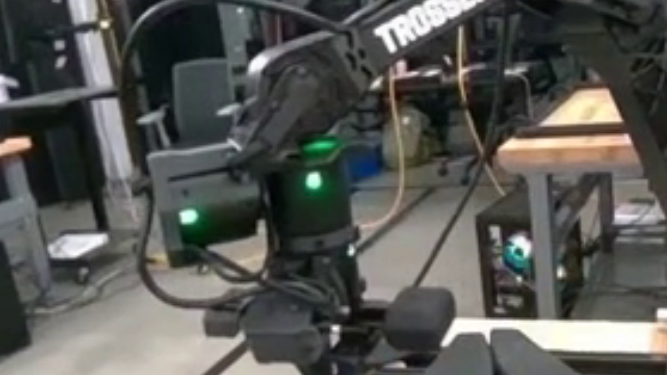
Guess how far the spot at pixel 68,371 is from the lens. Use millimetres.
about 3119mm

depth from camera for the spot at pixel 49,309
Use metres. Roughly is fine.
about 3.92m

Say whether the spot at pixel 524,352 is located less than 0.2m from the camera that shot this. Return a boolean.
true

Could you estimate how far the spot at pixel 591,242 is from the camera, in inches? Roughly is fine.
about 110in

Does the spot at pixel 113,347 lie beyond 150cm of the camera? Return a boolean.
true

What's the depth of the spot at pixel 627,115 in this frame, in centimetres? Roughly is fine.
about 59cm

